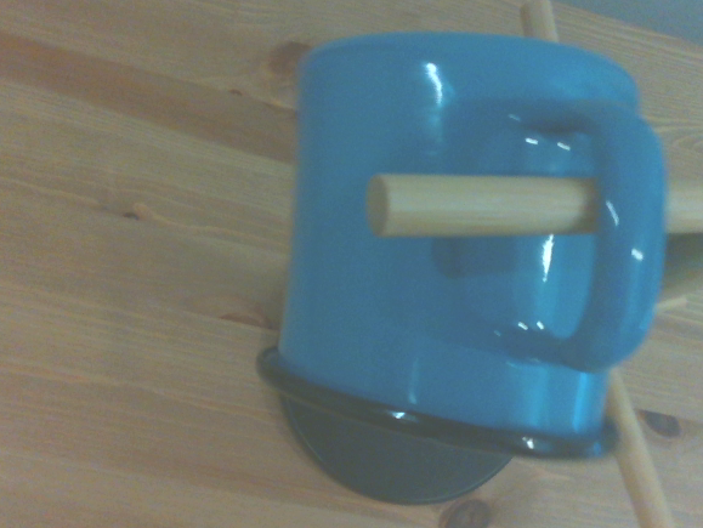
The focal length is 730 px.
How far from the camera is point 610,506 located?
0.433 metres

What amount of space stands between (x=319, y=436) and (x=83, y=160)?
20.7cm

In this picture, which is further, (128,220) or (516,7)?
(516,7)

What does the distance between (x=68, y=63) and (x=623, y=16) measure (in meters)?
0.734

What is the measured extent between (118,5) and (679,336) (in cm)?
40.6

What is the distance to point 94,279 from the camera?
1.346ft

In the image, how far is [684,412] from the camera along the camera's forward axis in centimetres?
45.8

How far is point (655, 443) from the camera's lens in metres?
0.450

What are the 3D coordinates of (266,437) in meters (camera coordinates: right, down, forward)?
(-0.047, 0.096, 0.406)

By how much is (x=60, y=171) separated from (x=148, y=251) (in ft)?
0.222

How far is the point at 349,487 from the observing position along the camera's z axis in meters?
0.404

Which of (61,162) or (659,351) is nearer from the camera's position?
(61,162)

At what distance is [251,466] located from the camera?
40.0 cm

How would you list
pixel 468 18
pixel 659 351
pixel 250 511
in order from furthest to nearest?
pixel 468 18 → pixel 659 351 → pixel 250 511

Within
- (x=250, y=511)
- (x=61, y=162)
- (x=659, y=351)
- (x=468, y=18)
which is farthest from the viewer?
(x=468, y=18)

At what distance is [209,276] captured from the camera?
423mm

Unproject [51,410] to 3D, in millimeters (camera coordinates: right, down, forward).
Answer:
(-157, 77, 389)

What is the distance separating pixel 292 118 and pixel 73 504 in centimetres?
25.2

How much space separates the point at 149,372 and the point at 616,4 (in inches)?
30.43

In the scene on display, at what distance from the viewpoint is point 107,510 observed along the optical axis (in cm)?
38.2

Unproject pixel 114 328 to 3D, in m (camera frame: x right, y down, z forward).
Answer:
(-0.130, 0.035, 0.405)

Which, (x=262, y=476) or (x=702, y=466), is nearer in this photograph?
(x=262, y=476)

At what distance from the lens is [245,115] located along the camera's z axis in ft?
1.485
